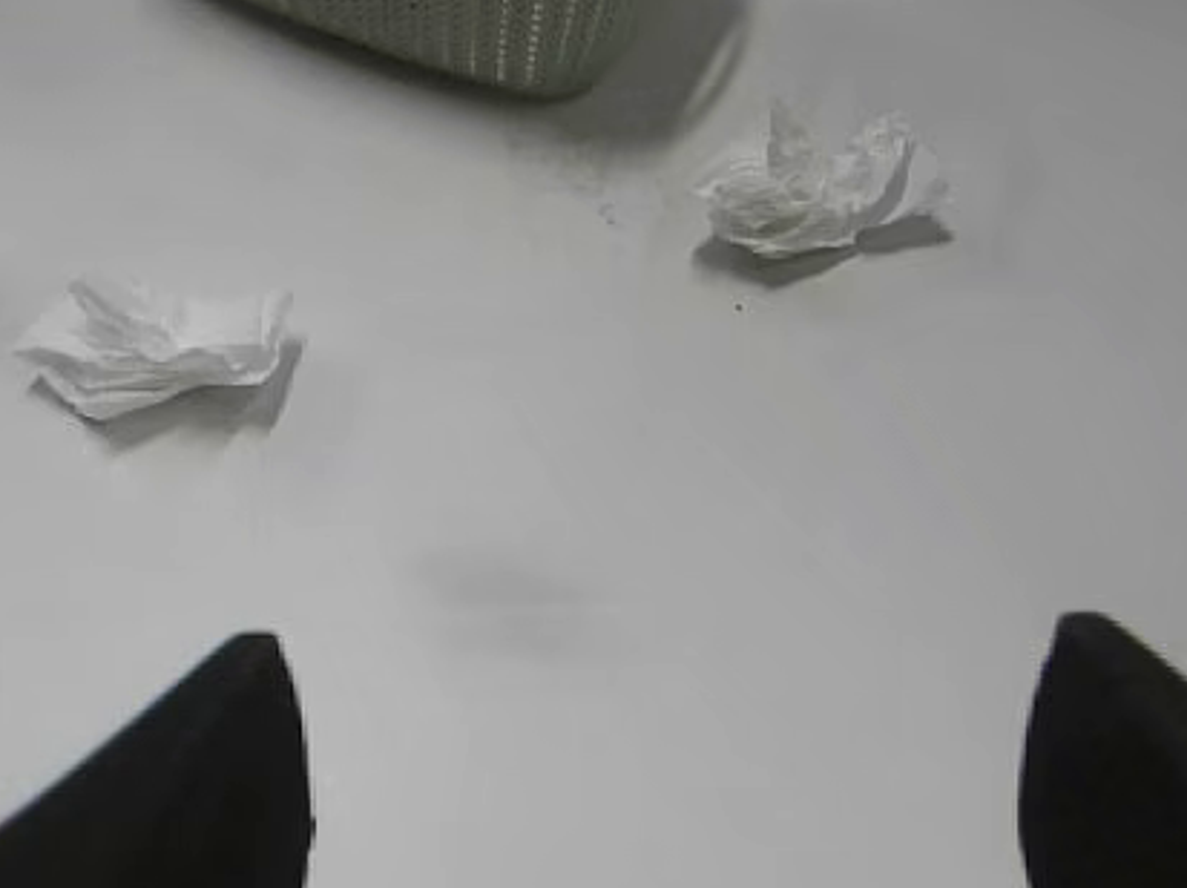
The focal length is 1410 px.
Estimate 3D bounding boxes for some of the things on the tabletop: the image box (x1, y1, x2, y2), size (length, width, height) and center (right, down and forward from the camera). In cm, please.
crumpled white tissue: [14, 279, 290, 422]; [7.1, 4.1, 2.3]; [-12.6, -2.8, 42.4] cm
crumpled white tissue: [696, 101, 948, 259]; [9.4, 3.7, 3.8]; [7.8, -8.7, 48.8] cm

